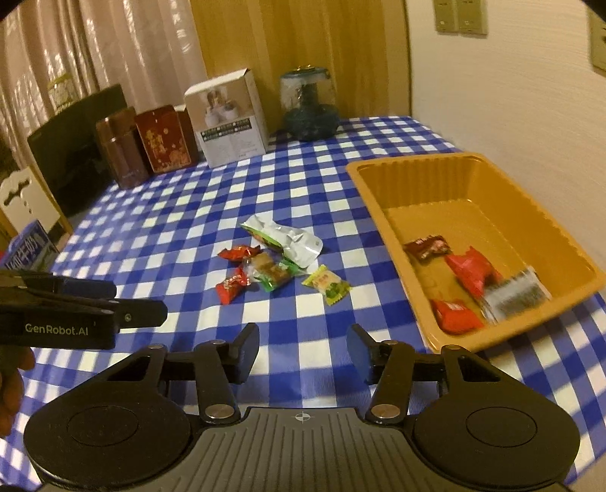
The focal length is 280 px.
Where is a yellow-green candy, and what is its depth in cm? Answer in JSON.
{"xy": [327, 284], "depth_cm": 27.7}
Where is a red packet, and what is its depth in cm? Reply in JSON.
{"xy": [469, 270], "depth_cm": 22.7}
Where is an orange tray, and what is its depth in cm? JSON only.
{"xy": [409, 168], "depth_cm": 34.0}
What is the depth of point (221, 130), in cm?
52.1
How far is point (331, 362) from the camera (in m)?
0.227
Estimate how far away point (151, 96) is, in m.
1.189
